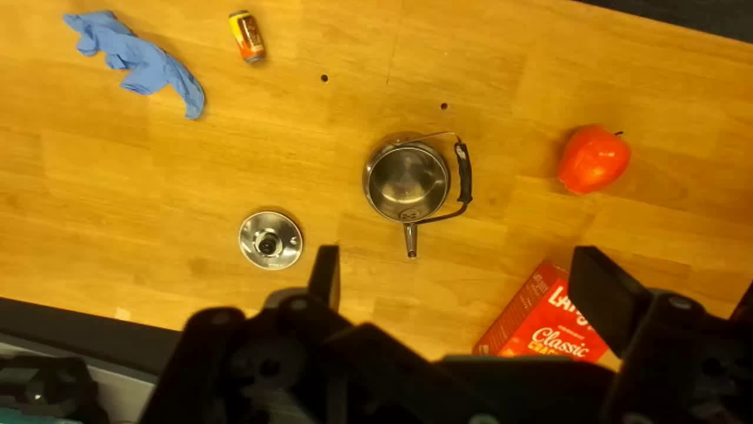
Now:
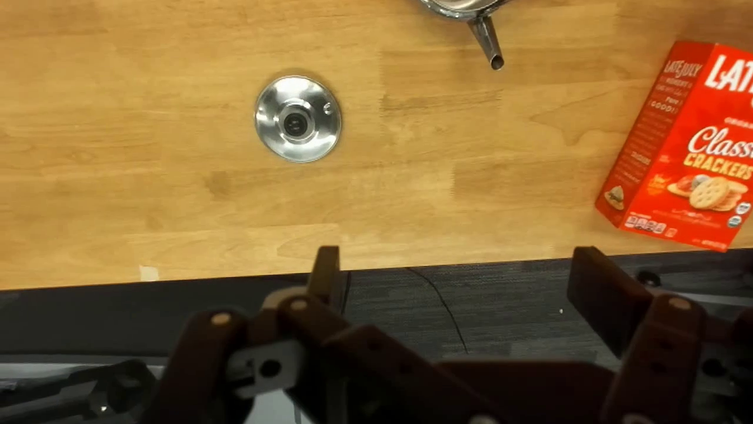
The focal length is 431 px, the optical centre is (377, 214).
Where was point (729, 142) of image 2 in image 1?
[559, 341]
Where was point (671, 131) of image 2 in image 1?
[522, 323]
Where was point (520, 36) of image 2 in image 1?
[441, 229]
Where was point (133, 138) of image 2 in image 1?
[145, 219]
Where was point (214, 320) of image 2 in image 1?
on the gripper
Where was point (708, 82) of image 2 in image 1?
[550, 300]
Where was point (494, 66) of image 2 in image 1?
[409, 255]
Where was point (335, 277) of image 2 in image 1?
on the gripper
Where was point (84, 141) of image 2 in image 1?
[106, 212]
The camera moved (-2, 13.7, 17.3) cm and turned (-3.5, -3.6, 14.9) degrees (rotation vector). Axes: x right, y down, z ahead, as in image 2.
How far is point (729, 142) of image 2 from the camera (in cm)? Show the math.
Same point in image 1: (559, 341)
Lens distortion: small
With the camera's turn undone = (559, 341) rotated by (3.5, 3.6, -14.9) degrees = (613, 261)
Shift in y = 261 - 142 = 119 px
Pixels from centre = 261 - 214 = 47 px
Depth = (focal length * move down - pixels from centre * move ahead) / shift = (431 * 13.7 - 47 * 17.3) / 119 = (5904.7 - 813.1) / 119 = 5091.6 / 119 = 42.8 cm
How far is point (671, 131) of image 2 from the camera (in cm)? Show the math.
Same point in image 1: (522, 323)
Lens distortion: small
With the camera's turn undone = (522, 323) rotated by (3.5, 3.6, -14.9) degrees = (571, 253)
Shift in y = 253 - 131 = 122 px
Pixels from centre = 253 - 214 = 39 px
Depth = (focal length * move down - pixels from centre * move ahead) / shift = (431 * 13.7 - 39 * 17.3) / 122 = (5904.7 - 674.7) / 122 = 5230 / 122 = 42.9 cm
